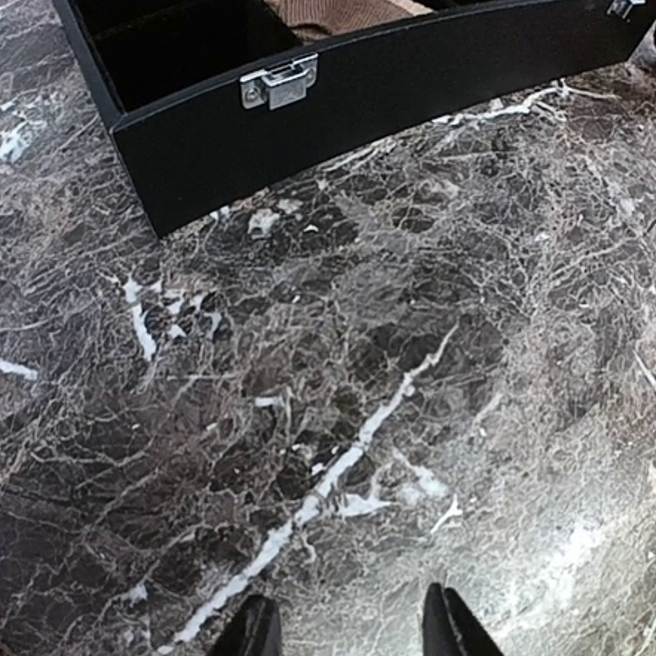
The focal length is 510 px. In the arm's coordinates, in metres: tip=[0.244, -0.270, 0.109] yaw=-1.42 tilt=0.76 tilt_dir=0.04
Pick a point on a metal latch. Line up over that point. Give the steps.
Metal latch: at (282, 85)
Going straight down, the gripper lands at: (321, 563)
Offset right in the picture ≈ -0.019 m
Offset up in the picture ≈ 0.162 m
Picture right, in the arm's axes = (cos(yaw), sin(yaw)) = (cos(-1.42), sin(-1.42)) = (0.150, -0.989)
Picture up, in the arm's axes = (-sin(yaw), cos(yaw)) = (0.989, 0.150)
Move = offset right × picture right + offset up × picture up = -0.019 × (0.150, -0.989) + 0.162 × (0.989, 0.150) = (0.157, 0.043) m
Target = tip + move = (0.244, -0.270) + (0.157, 0.043) = (0.401, -0.227) m
Distance to move = √(0.157² + 0.043²) = 0.163 m
Lined up before the move (within 0.02 m)? 0.163 ≥ 0.02, so no
